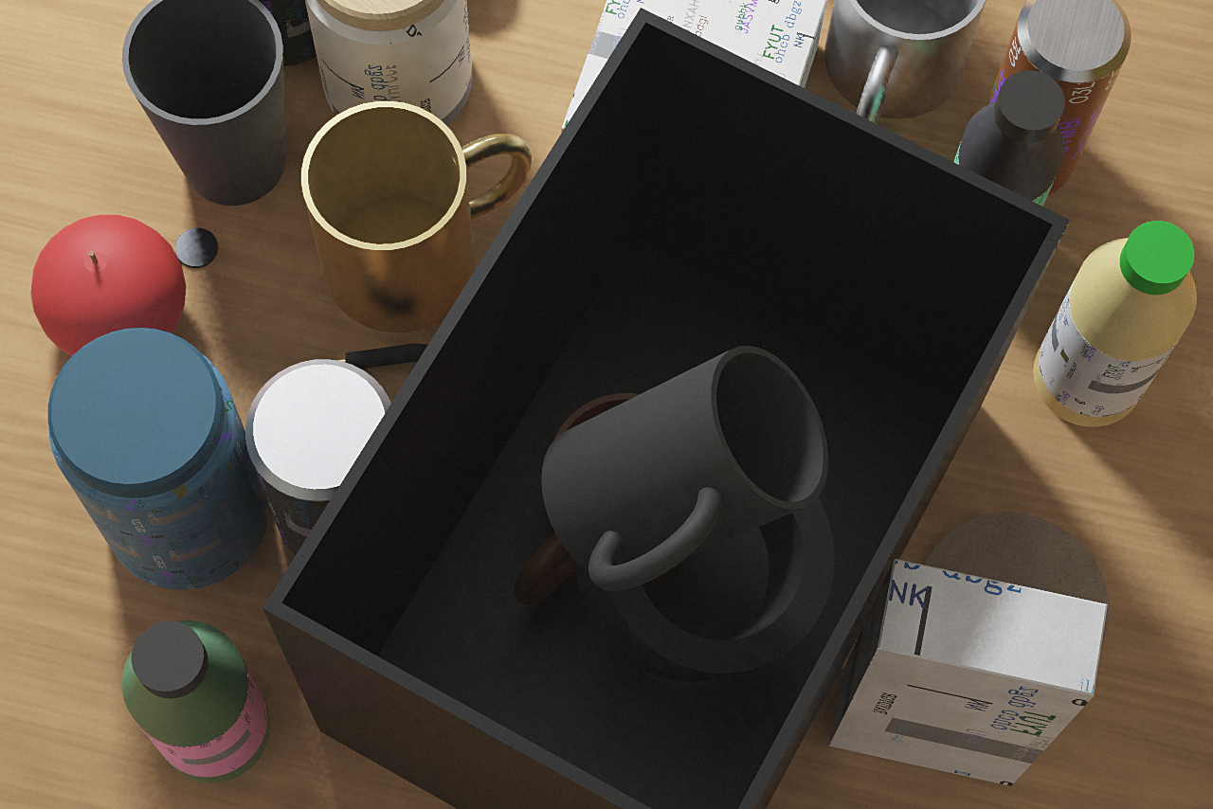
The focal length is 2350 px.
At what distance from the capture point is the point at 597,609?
102.1 centimetres

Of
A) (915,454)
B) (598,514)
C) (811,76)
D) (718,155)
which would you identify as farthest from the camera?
(811,76)

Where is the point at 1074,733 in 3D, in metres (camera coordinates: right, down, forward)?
(0.221, 0.155, 1.107)

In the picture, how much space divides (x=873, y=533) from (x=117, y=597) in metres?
0.365

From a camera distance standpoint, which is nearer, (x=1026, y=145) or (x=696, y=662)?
(x=696, y=662)

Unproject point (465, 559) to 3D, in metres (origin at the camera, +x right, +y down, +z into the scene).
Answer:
(-0.068, 0.075, 1.129)

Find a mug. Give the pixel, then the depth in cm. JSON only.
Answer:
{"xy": [394, 199], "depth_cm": 119.3}

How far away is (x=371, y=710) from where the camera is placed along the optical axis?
97.1cm

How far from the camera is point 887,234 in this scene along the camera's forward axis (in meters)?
1.041

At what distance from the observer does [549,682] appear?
1.109 meters

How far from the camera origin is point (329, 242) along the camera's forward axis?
1.093m

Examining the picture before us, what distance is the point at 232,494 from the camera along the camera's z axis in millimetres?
1046

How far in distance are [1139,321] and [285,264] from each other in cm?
42.4

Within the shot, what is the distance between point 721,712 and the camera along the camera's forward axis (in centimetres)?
110.5

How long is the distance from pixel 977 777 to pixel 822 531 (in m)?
0.161

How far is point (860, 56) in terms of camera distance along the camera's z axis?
46.22 inches

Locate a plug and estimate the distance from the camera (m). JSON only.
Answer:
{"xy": [385, 355], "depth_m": 1.159}

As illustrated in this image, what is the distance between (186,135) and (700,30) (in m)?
0.263

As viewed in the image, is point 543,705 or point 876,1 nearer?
point 543,705
